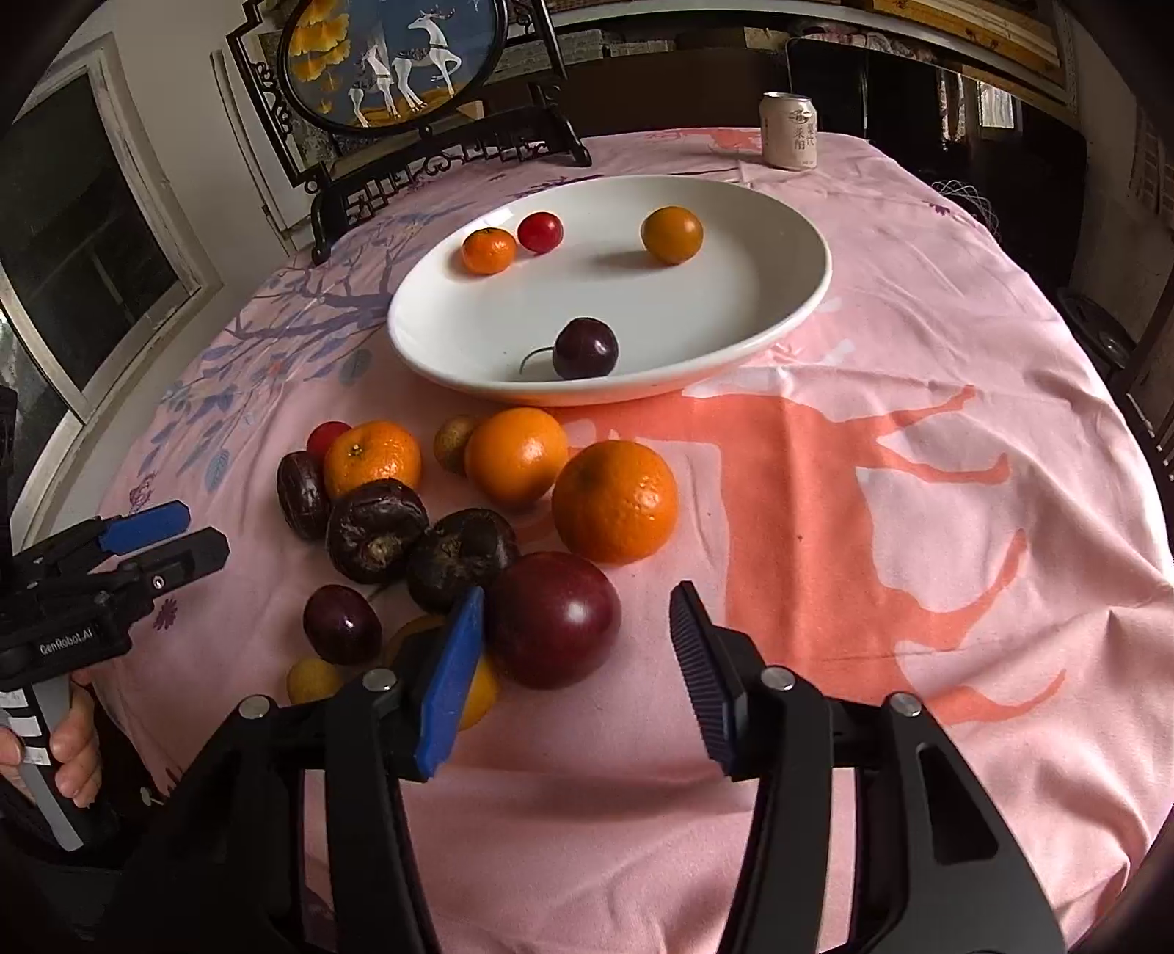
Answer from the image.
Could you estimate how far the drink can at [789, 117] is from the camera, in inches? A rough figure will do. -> 13 inches.
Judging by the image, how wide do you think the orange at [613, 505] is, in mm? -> 38 millimetres.
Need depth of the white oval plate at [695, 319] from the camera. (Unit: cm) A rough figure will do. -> 22 centimetres.
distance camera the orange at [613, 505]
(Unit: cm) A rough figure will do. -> 13 centimetres.
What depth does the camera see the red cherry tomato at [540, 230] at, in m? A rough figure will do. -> 0.27 metres.
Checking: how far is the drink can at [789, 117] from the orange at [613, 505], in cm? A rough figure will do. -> 48 centimetres.
